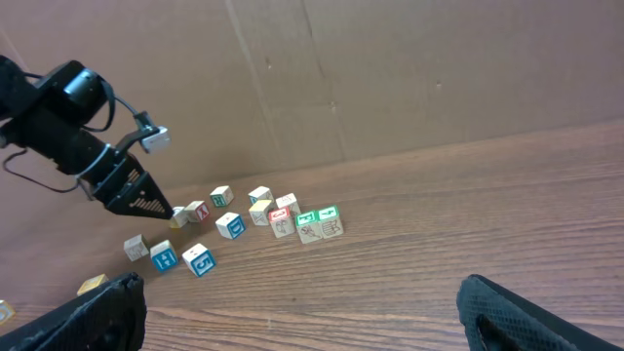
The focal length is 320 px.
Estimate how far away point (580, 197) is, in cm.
36.0
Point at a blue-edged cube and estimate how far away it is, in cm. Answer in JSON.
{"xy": [198, 258], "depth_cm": 44.0}
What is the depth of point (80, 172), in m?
0.41
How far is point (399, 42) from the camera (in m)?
0.53
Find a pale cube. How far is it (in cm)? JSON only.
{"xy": [280, 218], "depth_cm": 46.4}
